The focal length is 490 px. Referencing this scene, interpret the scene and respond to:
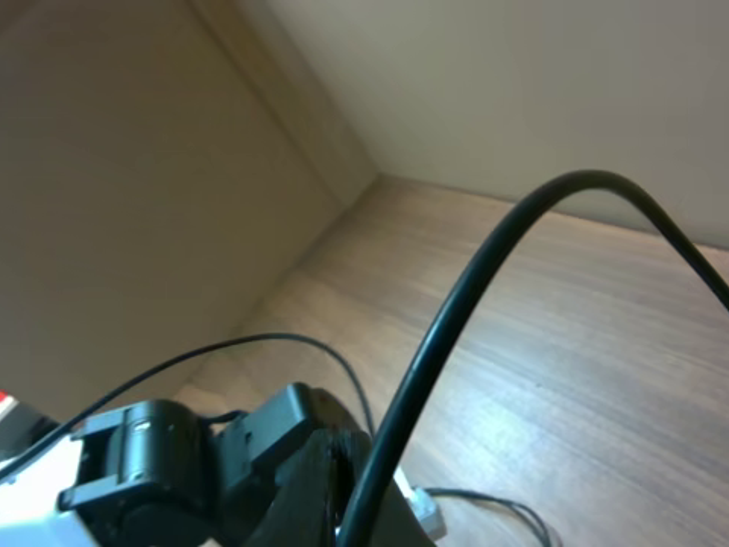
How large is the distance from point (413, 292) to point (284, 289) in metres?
0.316

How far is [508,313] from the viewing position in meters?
0.660

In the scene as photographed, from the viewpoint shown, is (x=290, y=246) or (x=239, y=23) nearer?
(x=239, y=23)

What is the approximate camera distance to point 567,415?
1.747ft

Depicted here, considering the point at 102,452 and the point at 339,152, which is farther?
the point at 339,152

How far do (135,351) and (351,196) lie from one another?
1.733ft

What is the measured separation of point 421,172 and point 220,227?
39.3 cm

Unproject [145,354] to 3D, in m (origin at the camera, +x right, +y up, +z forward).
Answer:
(-0.419, -0.155, 0.918)

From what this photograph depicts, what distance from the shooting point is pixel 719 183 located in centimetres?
50.7

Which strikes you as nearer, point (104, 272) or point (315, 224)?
point (104, 272)

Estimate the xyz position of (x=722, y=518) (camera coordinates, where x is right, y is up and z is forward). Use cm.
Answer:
(29.2, -20.1, 41.3)

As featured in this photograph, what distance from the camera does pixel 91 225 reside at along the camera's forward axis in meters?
0.798

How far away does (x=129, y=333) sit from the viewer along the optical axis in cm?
88.8

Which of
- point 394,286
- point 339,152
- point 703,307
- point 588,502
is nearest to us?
point 588,502

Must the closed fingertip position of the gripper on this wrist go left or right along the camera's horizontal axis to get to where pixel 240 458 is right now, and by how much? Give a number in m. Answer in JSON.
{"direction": "left", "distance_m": 0.074}

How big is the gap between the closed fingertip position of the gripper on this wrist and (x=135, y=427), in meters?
0.244

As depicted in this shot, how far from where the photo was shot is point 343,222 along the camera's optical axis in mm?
1032

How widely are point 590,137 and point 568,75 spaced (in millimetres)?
86

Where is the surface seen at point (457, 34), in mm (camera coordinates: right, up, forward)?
(110, 285, 588)

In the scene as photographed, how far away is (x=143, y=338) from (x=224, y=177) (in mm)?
337

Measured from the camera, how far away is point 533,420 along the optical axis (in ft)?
1.800

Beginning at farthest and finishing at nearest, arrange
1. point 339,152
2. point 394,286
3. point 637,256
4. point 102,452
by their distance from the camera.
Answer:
1. point 339,152
2. point 394,286
3. point 637,256
4. point 102,452

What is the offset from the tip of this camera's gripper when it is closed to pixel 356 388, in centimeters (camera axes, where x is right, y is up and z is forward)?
(-0.8, -13.0, 61.6)

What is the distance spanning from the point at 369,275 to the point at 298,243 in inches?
8.68

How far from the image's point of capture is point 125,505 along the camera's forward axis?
0.258 metres

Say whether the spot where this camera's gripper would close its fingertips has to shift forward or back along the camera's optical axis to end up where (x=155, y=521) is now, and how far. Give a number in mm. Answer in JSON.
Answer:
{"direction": "forward", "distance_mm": 172}

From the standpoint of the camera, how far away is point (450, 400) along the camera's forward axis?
24.43 inches
